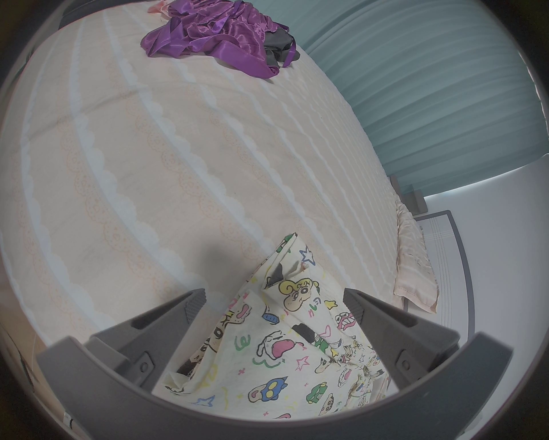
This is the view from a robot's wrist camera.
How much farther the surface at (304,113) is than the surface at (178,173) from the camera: 17.9 centimeters.
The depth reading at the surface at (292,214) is 19.7 centimeters.
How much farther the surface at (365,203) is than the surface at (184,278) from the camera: 30.0 centimeters.
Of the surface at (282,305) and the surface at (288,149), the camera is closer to the surface at (282,305).
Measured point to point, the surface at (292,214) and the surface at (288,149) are 10.9 centimeters apart.
